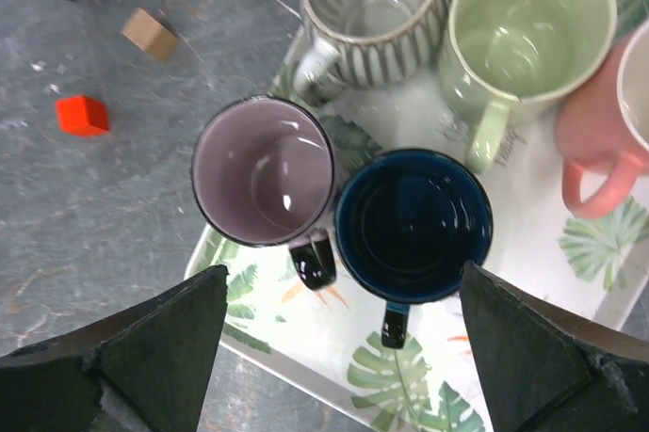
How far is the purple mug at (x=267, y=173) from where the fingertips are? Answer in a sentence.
I'd put it at 18.8 centimeters.
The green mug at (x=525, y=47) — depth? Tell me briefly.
Estimated at 30.1 centimeters.
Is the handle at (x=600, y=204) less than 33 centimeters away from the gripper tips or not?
yes
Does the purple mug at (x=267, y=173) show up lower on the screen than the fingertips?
No.
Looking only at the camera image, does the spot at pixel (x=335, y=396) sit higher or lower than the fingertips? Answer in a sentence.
In the camera image, the spot at pixel (x=335, y=396) appears lower than the fingertips.
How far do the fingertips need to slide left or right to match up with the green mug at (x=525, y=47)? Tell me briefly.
Best guess: 13.4 centimeters right.
